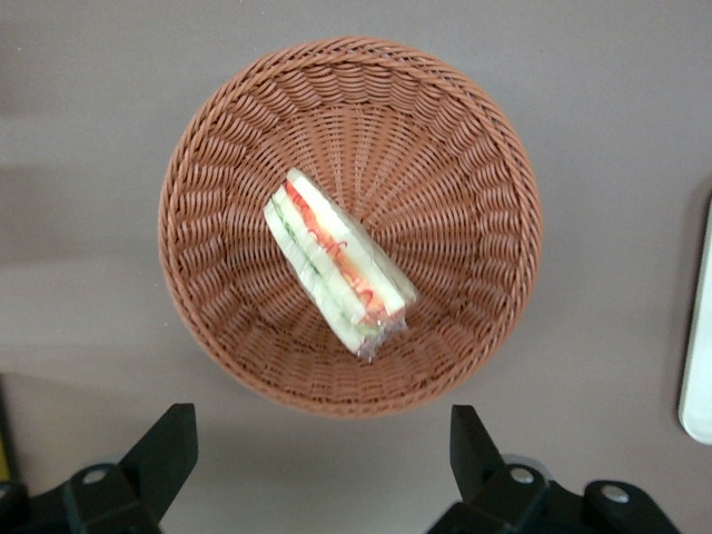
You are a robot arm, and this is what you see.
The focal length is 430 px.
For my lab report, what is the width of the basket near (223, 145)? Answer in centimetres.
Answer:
28.5 centimeters.
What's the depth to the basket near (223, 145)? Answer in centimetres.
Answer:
33.1 centimeters.
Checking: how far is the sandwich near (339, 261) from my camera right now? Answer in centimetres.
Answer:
28.7 centimeters.
